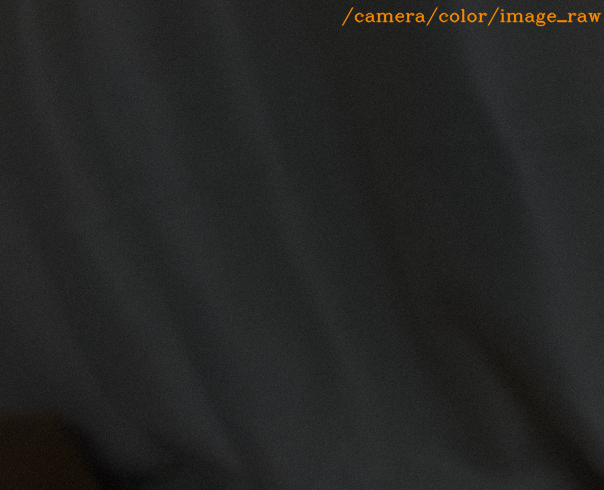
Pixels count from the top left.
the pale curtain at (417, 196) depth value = 26 centimeters.
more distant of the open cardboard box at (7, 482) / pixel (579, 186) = The open cardboard box at (7, 482).
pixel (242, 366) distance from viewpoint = 37 centimeters.
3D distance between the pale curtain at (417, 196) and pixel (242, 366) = 19 centimeters.
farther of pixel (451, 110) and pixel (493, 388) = Pixel (493, 388).
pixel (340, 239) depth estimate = 34 centimeters.
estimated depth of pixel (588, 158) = 22 centimeters.
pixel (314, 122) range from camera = 32 centimeters.
